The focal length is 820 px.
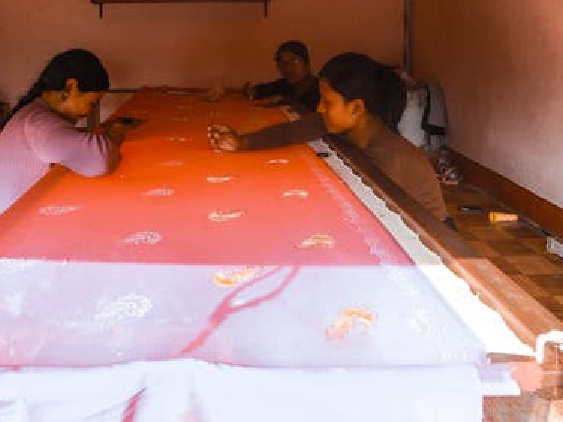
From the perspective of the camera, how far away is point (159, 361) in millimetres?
965

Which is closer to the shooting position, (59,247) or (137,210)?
(59,247)

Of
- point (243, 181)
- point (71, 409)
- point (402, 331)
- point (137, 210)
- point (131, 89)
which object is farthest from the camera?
point (131, 89)

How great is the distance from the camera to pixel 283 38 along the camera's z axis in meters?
6.59

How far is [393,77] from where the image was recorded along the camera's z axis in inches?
114

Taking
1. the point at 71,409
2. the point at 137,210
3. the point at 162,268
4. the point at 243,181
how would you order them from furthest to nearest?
the point at 243,181
the point at 137,210
the point at 162,268
the point at 71,409

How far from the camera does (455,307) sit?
1186mm

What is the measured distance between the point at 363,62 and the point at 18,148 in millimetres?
1064

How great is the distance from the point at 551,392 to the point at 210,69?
19.1 ft

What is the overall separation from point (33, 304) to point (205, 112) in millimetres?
2569

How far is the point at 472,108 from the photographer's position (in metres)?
5.23

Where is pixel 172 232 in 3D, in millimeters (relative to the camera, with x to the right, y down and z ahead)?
(-203, 40, 1546)

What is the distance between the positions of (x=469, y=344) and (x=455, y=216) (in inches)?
138

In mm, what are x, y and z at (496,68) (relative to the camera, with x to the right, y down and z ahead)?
(1258, -838, 4755)

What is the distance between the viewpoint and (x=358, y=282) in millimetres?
1293

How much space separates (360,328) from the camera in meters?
1.13

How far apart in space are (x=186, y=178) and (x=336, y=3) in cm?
484

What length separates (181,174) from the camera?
2.13m

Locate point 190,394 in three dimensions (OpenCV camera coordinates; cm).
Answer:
(-10, 21, 94)

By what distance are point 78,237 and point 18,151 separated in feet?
2.51

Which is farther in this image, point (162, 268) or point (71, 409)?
point (162, 268)

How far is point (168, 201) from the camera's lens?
181 cm

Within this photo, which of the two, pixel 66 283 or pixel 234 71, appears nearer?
pixel 66 283
